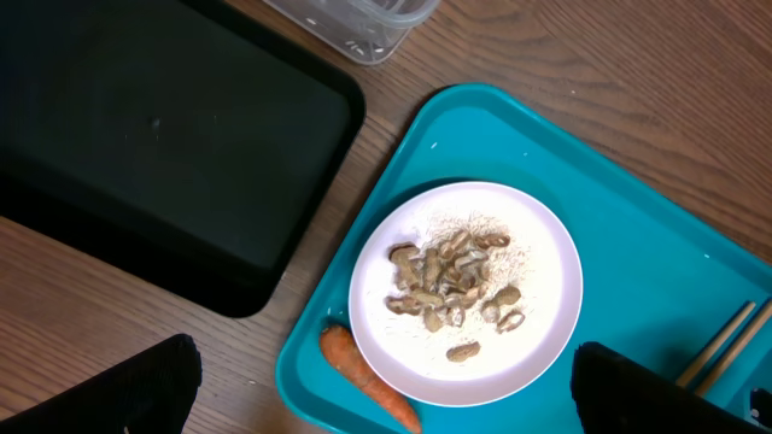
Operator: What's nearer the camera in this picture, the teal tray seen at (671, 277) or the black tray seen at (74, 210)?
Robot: The black tray.
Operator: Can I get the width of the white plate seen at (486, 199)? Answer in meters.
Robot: 0.184 m.
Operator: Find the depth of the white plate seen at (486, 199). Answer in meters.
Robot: 0.301 m.
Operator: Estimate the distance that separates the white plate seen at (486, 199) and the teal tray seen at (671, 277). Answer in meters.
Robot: 0.188 m.
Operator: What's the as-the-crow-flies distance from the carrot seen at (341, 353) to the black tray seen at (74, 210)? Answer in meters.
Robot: 0.226 m.
